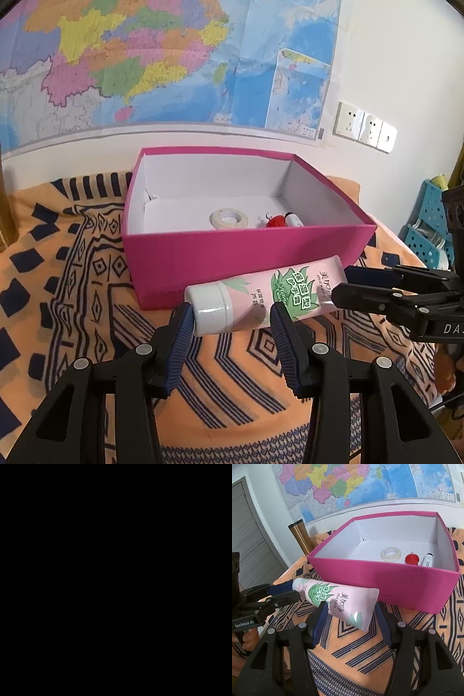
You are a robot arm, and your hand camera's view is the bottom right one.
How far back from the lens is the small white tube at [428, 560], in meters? I'd estimate 0.195 meters.
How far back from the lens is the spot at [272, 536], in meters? I'd estimate 1.095 meters.
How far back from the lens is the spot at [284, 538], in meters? I'd estimate 0.952 meters.
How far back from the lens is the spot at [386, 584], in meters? I'd estimate 0.162 meters.
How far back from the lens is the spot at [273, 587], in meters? I'd estimate 0.166 meters.
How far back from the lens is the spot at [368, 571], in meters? I'd estimate 0.160 meters.
